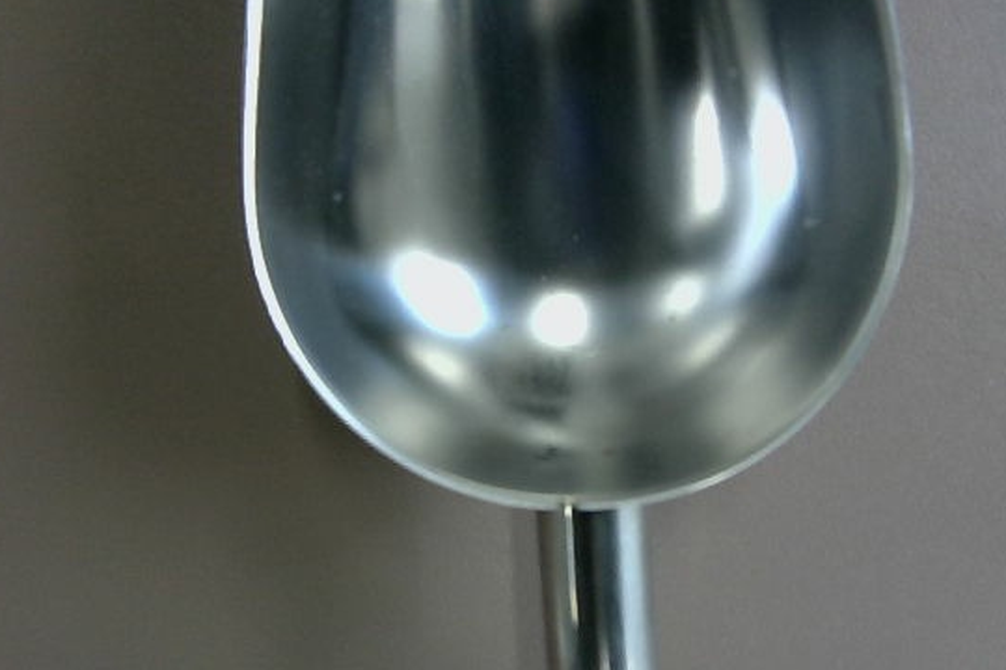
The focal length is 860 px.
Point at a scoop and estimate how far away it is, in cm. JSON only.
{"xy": [580, 157], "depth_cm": 15.6}
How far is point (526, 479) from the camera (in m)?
0.144
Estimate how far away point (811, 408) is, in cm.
15.2
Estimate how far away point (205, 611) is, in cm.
18.6
